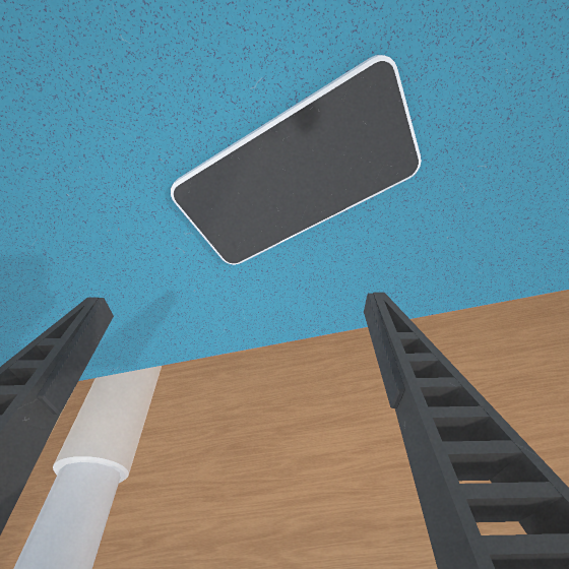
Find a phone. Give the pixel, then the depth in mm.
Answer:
(304,165), 184 mm

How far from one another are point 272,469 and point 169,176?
0.53 metres

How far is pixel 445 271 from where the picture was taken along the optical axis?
251mm

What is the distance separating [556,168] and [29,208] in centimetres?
33.7

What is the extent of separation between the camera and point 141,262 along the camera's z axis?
0.759ft

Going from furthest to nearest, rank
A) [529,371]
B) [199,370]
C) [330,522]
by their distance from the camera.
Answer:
[199,370] → [529,371] → [330,522]

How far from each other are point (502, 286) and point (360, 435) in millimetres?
405

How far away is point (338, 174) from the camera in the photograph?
0.19 meters

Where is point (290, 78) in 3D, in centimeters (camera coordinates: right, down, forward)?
(0.3, -10.7, 16.4)

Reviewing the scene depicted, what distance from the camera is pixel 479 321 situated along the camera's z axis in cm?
68.9

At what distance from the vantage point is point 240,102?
0.557ft

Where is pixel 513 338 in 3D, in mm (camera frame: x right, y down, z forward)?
(464, 110, 640)

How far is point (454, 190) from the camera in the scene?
20.8cm

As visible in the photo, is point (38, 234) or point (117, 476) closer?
point (38, 234)

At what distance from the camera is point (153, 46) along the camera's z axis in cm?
15.3

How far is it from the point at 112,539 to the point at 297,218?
2.093 feet

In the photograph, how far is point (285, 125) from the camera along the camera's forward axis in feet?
0.56

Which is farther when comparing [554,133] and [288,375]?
[288,375]
